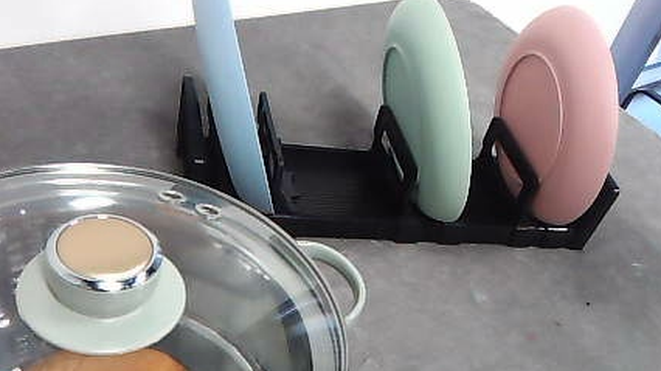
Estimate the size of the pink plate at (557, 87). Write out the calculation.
Real span ≈ 16.4 cm
Opposite edges: (530, 24), (595, 197)
Apparent span = √((595 − 530)² + (197 − 24)²) = 185 px
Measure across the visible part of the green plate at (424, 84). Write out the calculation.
Real span ≈ 19.0 cm
Opposite edges: (406, 1), (450, 220)
Apparent span = √((450 − 406)² + (220 − 1)²) = 223 px
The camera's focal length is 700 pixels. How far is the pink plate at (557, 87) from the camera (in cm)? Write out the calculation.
Depth = focal length × real span ÷ apparent span = 700 × 16.4 ÷ 185 = 62.1 cm
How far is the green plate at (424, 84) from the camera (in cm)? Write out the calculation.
Depth = focal length × real span ÷ apparent span = 700 × 19.0 ÷ 223 = 59.6 cm
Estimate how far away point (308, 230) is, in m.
0.627
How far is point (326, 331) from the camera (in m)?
0.391
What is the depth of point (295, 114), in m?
0.772
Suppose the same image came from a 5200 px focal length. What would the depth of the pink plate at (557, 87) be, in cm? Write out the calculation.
Depth = focal length × real span ÷ apparent span = 5200 × 16.4 ÷ 185 = 461.0 cm
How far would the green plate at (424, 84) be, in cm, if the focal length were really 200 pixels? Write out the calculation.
Depth = focal length × real span ÷ apparent span = 200 × 19.0 ÷ 223 = 17.0 cm
